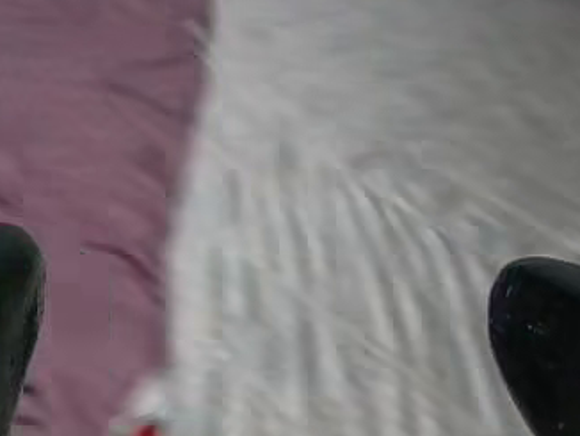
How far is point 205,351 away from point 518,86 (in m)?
0.673

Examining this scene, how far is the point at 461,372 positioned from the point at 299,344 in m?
0.123

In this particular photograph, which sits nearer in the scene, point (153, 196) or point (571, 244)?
point (153, 196)

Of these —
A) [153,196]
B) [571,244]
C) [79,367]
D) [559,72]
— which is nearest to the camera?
[79,367]

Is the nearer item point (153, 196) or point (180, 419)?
point (180, 419)

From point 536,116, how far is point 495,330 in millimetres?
886

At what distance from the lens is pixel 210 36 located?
0.899m

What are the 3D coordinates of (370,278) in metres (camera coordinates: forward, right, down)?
(0.605, 0.066, 0.050)

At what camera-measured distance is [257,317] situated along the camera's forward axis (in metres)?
0.536

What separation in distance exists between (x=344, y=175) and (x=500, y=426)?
0.969ft

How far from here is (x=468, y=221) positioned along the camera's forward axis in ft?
2.324

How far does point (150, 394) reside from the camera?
1.353 ft

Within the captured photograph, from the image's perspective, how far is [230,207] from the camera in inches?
24.98

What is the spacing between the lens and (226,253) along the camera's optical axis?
0.584 metres

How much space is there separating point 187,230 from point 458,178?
0.316 m

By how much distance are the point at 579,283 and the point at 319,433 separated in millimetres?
405

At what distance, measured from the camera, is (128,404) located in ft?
1.327

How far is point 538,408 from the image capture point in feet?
0.304

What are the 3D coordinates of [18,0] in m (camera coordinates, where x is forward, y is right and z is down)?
(0.809, -0.313, -0.250)

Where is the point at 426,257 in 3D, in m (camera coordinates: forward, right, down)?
(0.648, 0.118, 0.035)

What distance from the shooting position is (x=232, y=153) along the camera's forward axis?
0.704m

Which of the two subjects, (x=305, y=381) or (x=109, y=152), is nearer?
(x=305, y=381)

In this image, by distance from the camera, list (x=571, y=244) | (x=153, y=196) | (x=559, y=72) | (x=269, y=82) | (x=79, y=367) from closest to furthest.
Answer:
(x=79, y=367)
(x=153, y=196)
(x=571, y=244)
(x=269, y=82)
(x=559, y=72)
